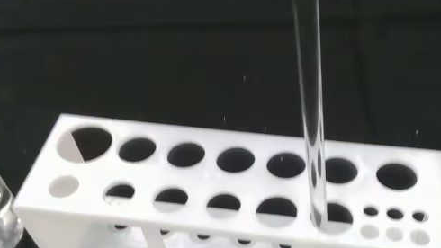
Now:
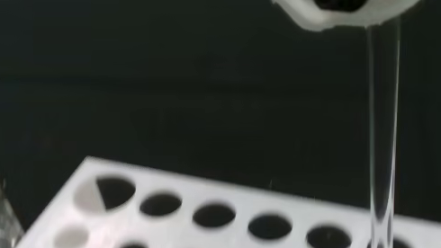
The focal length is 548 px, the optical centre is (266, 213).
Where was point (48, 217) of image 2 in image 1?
[38, 168]
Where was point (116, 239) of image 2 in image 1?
[104, 182]
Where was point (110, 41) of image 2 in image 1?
out of view
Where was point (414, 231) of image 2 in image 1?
[356, 152]
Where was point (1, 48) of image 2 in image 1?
out of view
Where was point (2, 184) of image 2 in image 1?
out of view
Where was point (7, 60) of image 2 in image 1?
out of view
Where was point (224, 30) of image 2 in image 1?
out of view
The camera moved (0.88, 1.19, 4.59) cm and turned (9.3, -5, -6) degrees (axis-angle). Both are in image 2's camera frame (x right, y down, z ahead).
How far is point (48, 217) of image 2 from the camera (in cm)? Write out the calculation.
Match in image 1: (38, 168)
Lens distortion: small
With the camera's turn undone = (38, 168) rotated by (-9.3, 5, 6) degrees = (94, 237)
Shift in x = 94 - 48 = 46 px
Pixels from centre = 94 - 266 = -172 px
Depth = (focal length * move right - pixels from centre * move ahead) / shift = (548 * 0.88 - (-172) * 4.59) / 46 = (482.24 - (-789.48)) / 46 = 1271.72 / 46 = 27.6 cm
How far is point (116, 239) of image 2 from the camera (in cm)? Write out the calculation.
Match in image 1: (104, 182)
Lens distortion: small
With the camera's turn undone = (104, 182) rotated by (-9.3, 5, 6) degrees = (154, 257)
Shift in x = 154 - 116 = 38 px
Pixels from centre = 154 - 266 = -112 px
Depth = (focal length * move right - pixels from centre * move ahead) / shift = (548 * 0.88 - (-112) * 4.59) / 38 = (482.24 - (-514.08)) / 38 = 996.32 / 38 = 26.2 cm
